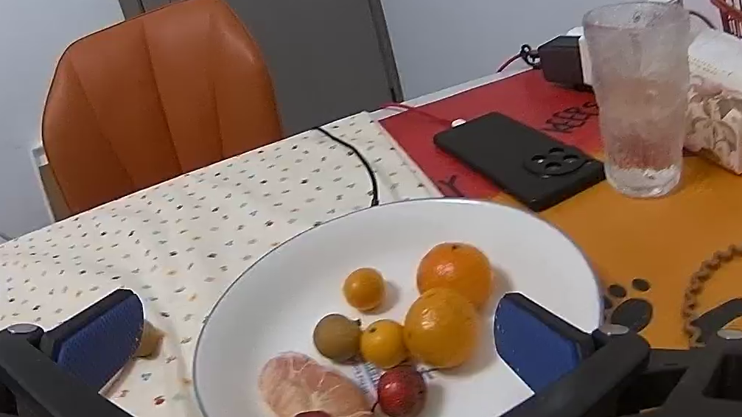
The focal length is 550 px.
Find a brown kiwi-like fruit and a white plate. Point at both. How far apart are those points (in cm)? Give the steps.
Brown kiwi-like fruit: at (335, 336), depth ≈ 27.9 cm
White plate: at (536, 246), depth ≈ 28.4 cm
Offset in the image plane ≈ 12.0 cm
Depth offset = 28.4 - 27.9 = 0.5 cm
Total distance = sqrt(offset in the image plane^2 + depth offset^2) = sqrt(12.0^2 + 0.5^2) = 12.0 cm
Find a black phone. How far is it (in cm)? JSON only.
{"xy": [518, 158], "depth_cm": 42.7}
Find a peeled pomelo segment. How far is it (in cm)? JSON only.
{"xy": [312, 390], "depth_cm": 24.8}
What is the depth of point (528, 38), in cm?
110.0
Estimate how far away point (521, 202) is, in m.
0.39
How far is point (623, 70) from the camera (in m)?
0.31
